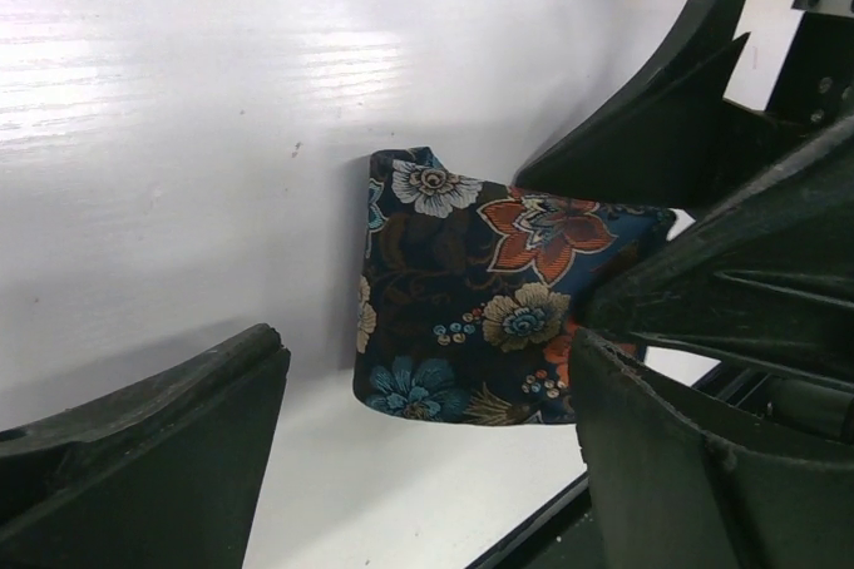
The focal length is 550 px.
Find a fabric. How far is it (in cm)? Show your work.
Location: (490, 255)
Endpoints: (462, 423), (522, 190)
Apparent size = √((522 − 462)² + (423 − 190)²) = 241 px
True size ≈ 7.0 cm
Distance from the camera = focal length × true size ÷ apparent size = 550 × 7.0 ÷ 241 = 16.0 cm
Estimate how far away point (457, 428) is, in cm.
23.1
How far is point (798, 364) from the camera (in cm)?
14.8
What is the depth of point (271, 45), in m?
0.159
